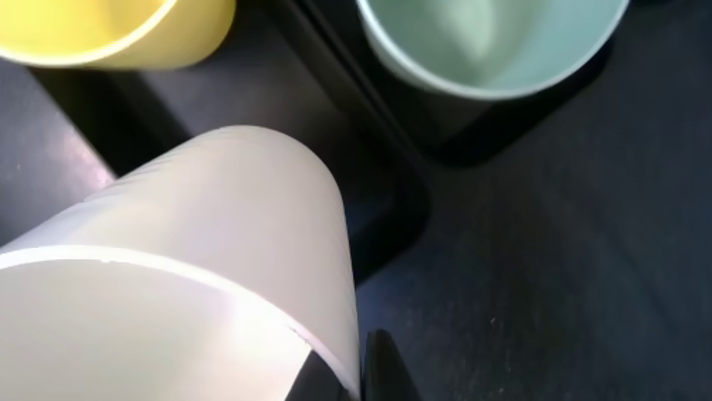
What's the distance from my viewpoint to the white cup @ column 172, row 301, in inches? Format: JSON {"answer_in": 4.4}
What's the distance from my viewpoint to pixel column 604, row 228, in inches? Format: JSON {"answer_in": 8.4}
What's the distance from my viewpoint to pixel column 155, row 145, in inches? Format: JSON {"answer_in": 7.7}
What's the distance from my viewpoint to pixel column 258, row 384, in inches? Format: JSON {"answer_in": 4.4}
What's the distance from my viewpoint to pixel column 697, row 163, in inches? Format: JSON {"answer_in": 8.3}
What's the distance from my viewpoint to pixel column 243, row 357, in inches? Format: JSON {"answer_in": 4.6}
